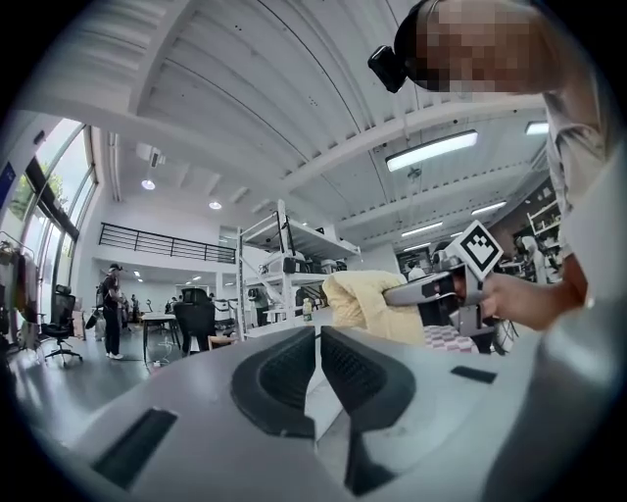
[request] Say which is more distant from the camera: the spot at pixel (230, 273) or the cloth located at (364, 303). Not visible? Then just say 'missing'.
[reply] The spot at pixel (230, 273)
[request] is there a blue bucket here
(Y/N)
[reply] N
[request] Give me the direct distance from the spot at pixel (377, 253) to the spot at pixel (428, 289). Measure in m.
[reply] 5.73 meters
